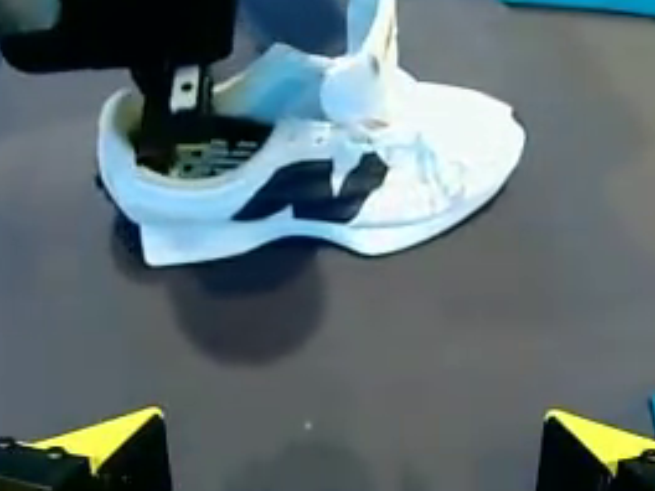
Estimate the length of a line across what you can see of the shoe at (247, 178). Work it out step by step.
Real size ~ 23.2 cm
Endpoints: (140, 229), (445, 86)
Size in the image = sqrt((445 - 140)**2 + (229 - 86)**2) = 337 px
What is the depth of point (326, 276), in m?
0.356
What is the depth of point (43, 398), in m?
0.301
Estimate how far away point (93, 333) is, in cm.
32.5
